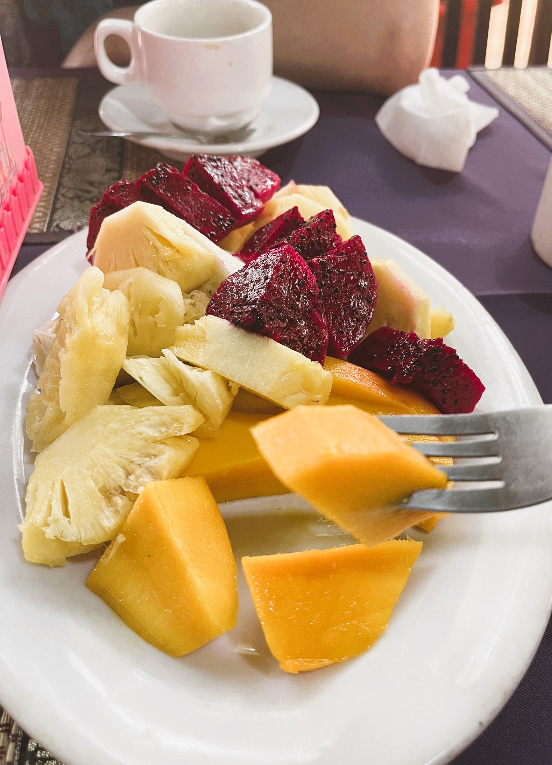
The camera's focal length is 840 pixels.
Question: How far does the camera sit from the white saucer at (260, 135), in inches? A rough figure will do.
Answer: 19 inches

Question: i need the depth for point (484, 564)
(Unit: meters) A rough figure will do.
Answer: 0.29 meters

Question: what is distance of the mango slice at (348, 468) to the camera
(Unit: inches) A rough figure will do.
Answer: 10 inches

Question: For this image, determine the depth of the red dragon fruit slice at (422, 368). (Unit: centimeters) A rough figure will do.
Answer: 32 centimeters

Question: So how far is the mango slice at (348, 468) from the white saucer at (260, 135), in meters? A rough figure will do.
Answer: 0.28 meters

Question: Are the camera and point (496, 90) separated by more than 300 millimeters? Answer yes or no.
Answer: yes

